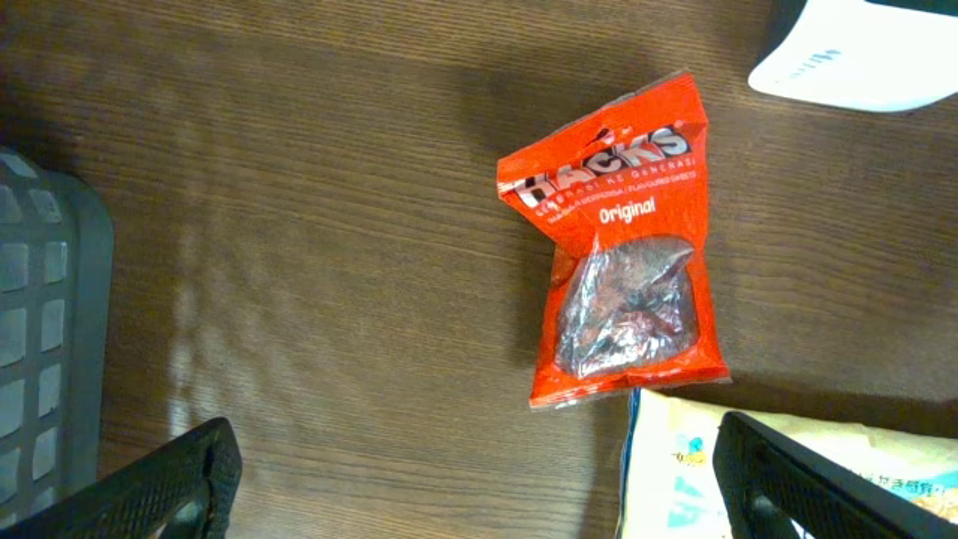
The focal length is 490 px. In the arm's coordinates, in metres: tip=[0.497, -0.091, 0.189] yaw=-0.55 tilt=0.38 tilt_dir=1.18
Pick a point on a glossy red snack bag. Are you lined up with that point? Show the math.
Glossy red snack bag: pixel (621, 246)
Going straight down, the gripper lands at: (498, 300)
Gap right in the picture: about 0.058 m
Gap up in the picture: about 0.035 m
Picture right, in the arm's axes = (cos(yaw), sin(yaw)) = (cos(-0.55), sin(-0.55)) = (0.853, -0.523)
Picture up, in the arm's axes = (-sin(yaw), cos(yaw)) = (0.523, 0.853)
Move = gap right * picture right + gap up * picture up = 0.058 * (0.853, -0.523) + 0.035 * (0.523, 0.853) = (0.068, 0.000) m
New position = tip + move = (0.497, -0.091) + (0.068, 0.000) = (0.565, -0.091) m
Distance to move = sqrt(0.068^2 + 0.000^2) = 0.068 m
Lined up (within 0.02 m)? 0.068 >= 0.02, so no
